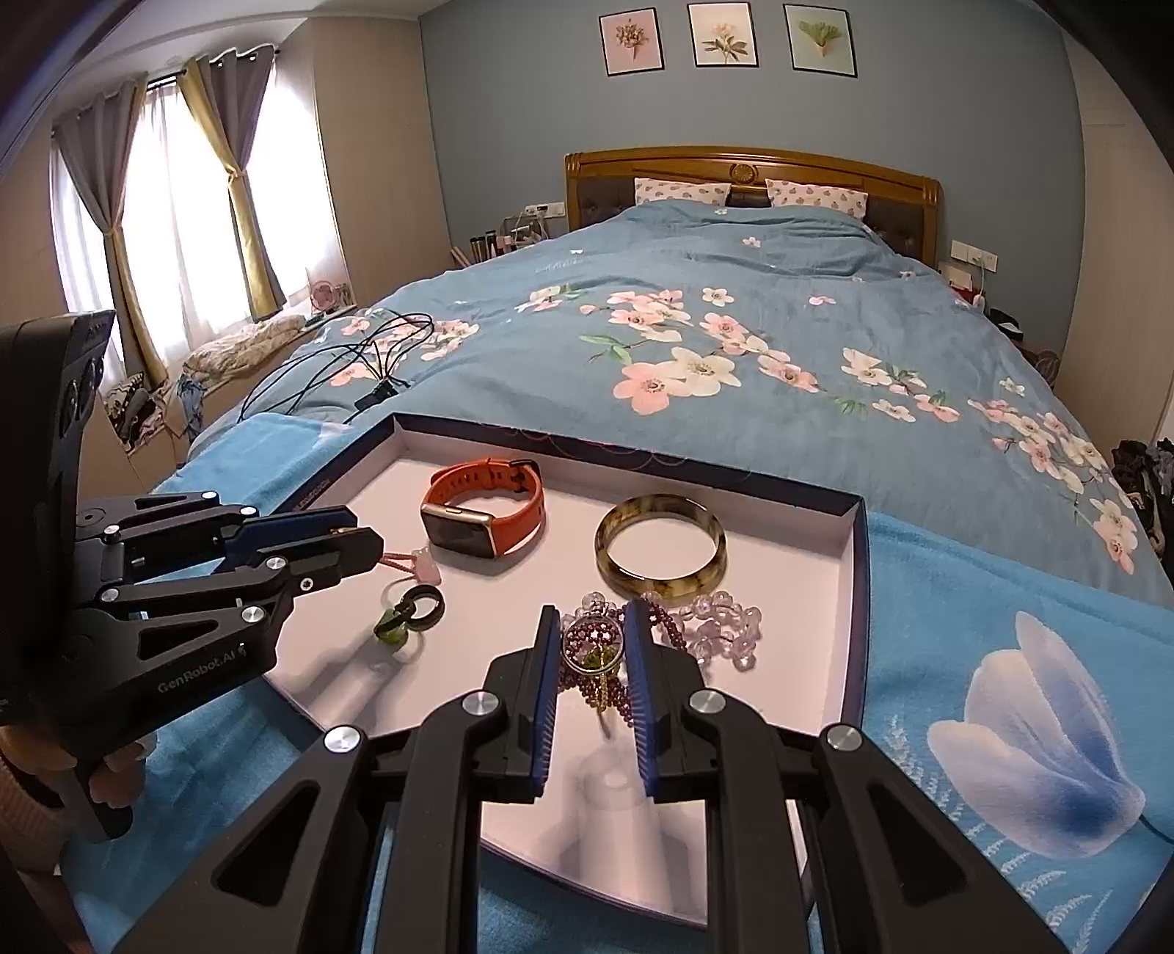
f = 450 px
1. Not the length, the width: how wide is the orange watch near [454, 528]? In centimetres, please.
Something like 6.3 cm.
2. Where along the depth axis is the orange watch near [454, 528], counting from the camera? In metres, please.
It's 0.214 m away.
